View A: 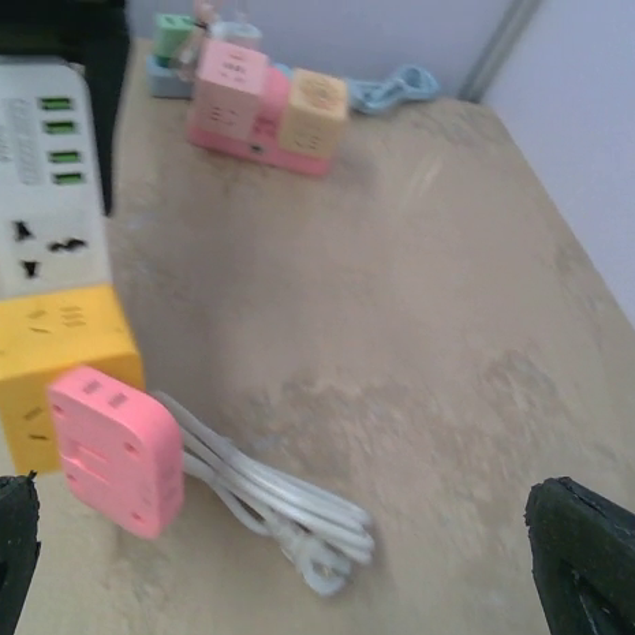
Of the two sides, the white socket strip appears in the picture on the left.
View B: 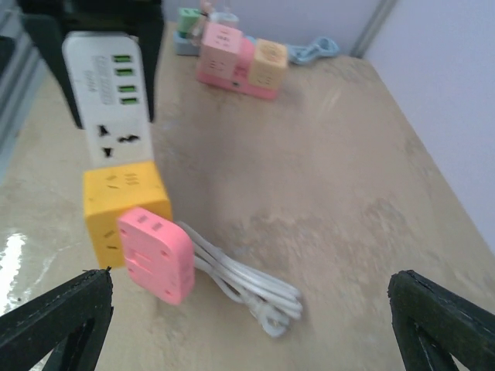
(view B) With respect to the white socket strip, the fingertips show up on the right side of the frame.
